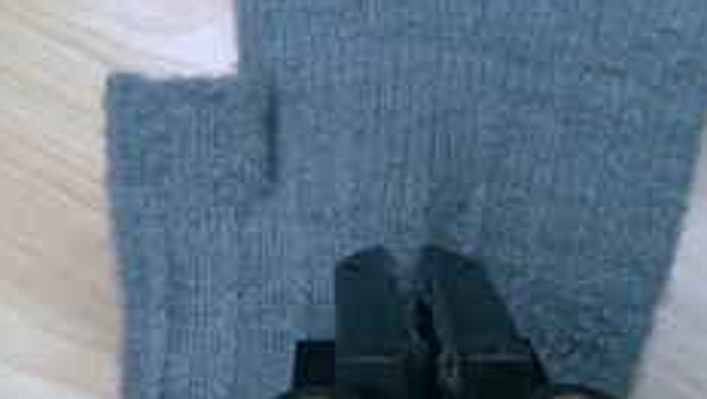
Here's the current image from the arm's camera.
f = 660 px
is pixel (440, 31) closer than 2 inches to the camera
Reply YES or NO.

NO

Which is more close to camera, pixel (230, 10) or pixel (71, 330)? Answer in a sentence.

Comparing pixel (230, 10) and pixel (71, 330), the smaller distance from the camera belongs to pixel (71, 330).

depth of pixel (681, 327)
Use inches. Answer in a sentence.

The image puts pixel (681, 327) at a depth of 6.9 inches.

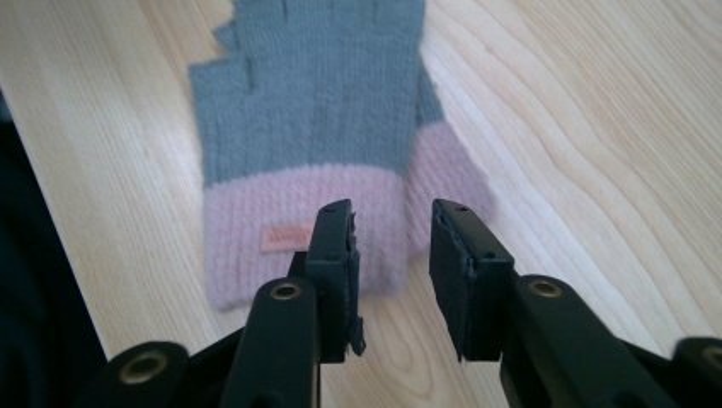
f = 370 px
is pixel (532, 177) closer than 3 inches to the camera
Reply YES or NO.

NO

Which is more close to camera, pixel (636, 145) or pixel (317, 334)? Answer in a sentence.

Comparing pixel (636, 145) and pixel (317, 334), the smaller distance from the camera belongs to pixel (317, 334).

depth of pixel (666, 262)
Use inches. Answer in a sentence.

The image puts pixel (666, 262) at a depth of 6.7 inches.

